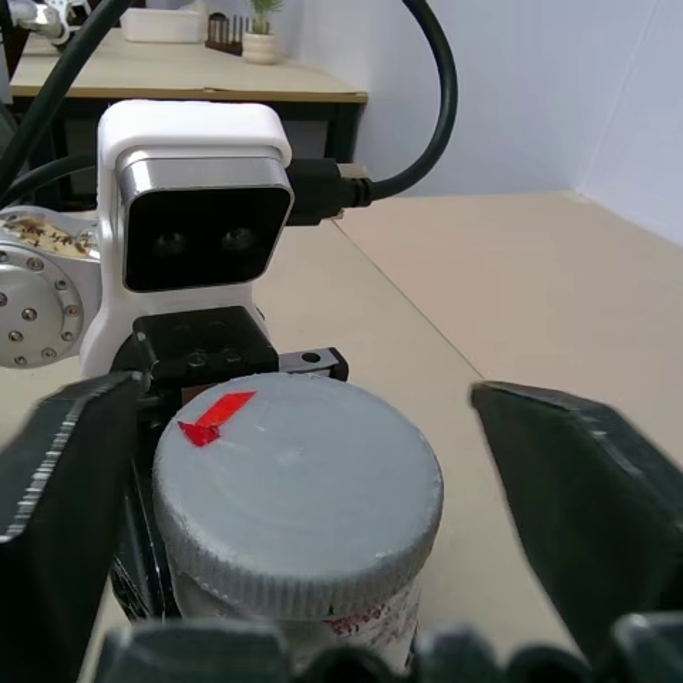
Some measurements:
[request] What would you say the width of the ribbed grey lid is?
1. 1.7 in
2. 2.8 in
[reply] 1.
[request] I'd like the distance from the camera to the ribbed grey lid.
1. 5.4 in
2. 8.3 in
3. 12.9 in
4. 3.4 in
[reply] 4.
